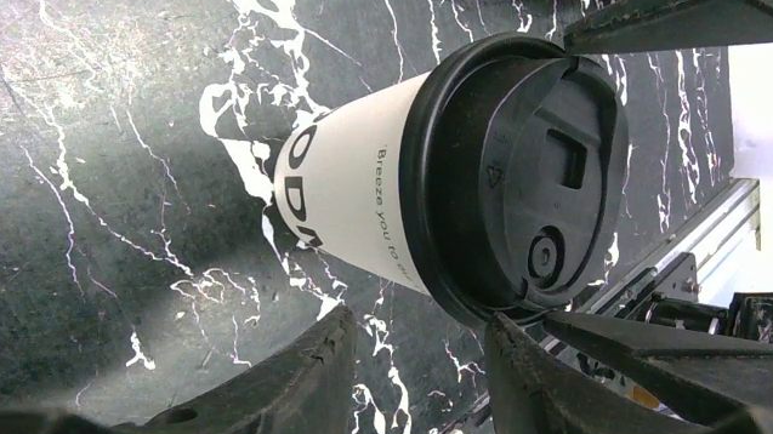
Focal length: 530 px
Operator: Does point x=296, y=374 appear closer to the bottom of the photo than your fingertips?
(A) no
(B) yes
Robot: B
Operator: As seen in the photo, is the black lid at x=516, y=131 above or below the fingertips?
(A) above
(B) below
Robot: A
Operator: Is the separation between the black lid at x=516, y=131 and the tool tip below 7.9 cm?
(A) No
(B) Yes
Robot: B
